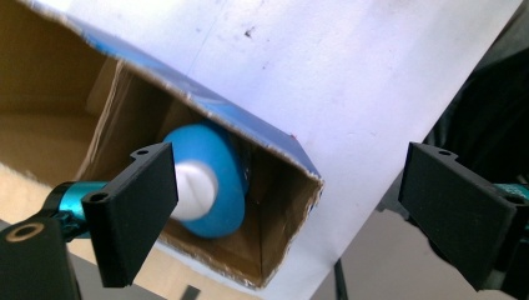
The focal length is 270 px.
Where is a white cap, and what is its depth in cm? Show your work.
Position in the image: (197, 183)
Edges: (193, 219), (197, 161)
Apparent span = sqrt((197 - 193)**2 + (219 - 161)**2) = 58 px
Actual span ~ 3.2 cm
Depth = focal length * actual span / apparent span = 270 * 3.2 / 58 = 14.9 cm
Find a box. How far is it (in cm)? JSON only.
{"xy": [92, 104], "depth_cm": 32.3}
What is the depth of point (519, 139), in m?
0.38
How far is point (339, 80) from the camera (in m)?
0.33
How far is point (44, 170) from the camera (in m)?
0.18
